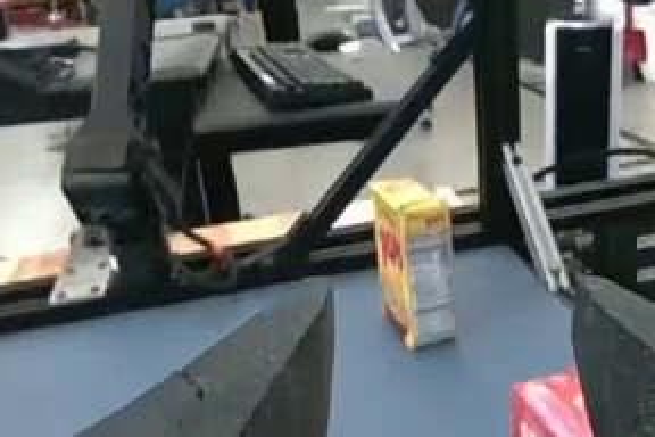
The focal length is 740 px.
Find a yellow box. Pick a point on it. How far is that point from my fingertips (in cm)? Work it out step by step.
Where the fingertips would meet: pixel (456, 308), depth ≈ 11.0 cm
Yellow box: pixel (410, 210), depth ≈ 55.5 cm
Forward = object depth − fingertip depth = 55.5 − 11.0 = 44.5 cm
Right of the fingertips ≈ 0.6 cm
Down from the fingertips ≈ 0.4 cm
Straight-line distance = √(forward² + right² + down²) = √(44.5² + 0.6² + 0.4²) = 44.5 cm
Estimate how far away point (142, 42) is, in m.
0.666
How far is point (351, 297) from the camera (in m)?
0.677
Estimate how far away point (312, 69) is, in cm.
120.6
